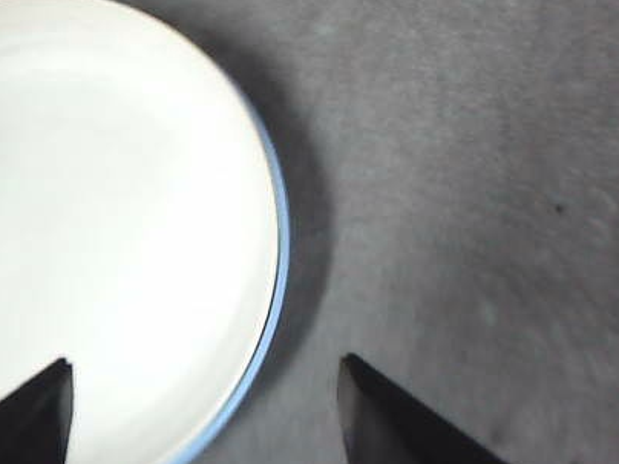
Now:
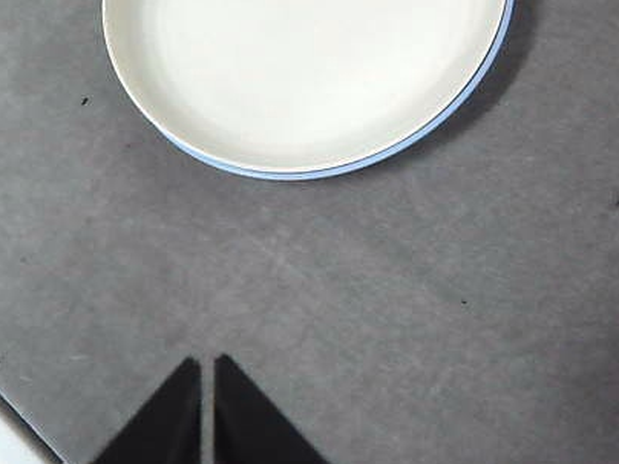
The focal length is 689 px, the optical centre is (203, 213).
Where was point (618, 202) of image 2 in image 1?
[495, 436]
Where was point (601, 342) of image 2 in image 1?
out of view
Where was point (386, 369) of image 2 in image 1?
out of view
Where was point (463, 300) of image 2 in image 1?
out of view
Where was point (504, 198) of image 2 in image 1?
hidden
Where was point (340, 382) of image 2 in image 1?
out of view
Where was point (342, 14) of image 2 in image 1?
[103, 243]
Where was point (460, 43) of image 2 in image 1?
[247, 263]
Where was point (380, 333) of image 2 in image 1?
out of view
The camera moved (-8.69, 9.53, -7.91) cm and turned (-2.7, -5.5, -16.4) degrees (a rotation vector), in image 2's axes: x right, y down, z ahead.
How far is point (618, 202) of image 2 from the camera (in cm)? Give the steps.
In image 1: (495, 436)
Lens distortion: small
Corrected for the turn = (495, 436) rotated by (2.7, 5.5, 16.4) degrees = (496, 494)
Shift in y = 494 − 202 = 292 px
Pixels from centre = 494 − 213 = 281 px
Depth = (focal length × move down − pixels from centre × move ahead) ÷ shift = (689 × 9.53 − 281 × (-7.91)) ÷ 292 = (6566.17 − (-2222.71)) ÷ 292 = 8788.88 ÷ 292 = 30.1 cm
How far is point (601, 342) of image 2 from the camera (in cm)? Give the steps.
In image 1: out of view, so can't triangulate
Estimated depth ≈ 28.8 cm
